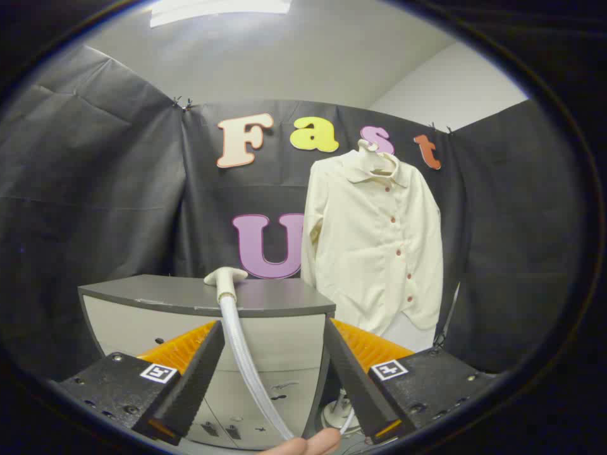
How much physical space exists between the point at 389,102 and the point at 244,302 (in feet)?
8.965

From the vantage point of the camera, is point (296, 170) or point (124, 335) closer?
point (124, 335)

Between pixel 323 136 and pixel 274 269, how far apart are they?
766mm

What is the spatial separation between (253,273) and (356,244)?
47.9 cm

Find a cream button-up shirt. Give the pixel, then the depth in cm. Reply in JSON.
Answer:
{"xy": [375, 239], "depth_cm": 51.1}

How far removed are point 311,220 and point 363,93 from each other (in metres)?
2.496

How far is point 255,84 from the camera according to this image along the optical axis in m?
1.596

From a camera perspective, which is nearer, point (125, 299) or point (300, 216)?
point (125, 299)

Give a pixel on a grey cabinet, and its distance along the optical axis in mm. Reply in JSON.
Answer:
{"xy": [274, 299], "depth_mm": 355}

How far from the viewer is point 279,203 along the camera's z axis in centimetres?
85.7

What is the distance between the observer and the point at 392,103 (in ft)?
6.114

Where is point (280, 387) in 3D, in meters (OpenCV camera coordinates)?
(-0.031, 0.356, 0.285)

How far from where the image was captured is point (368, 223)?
1.702 feet

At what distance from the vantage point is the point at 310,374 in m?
0.298

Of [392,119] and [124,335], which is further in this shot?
[392,119]

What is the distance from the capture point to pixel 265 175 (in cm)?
85.5

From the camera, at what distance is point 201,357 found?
0.079 m

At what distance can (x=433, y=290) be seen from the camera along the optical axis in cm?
50.5

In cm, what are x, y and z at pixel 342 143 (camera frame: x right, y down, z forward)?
(20.9, -49.2, 96.7)
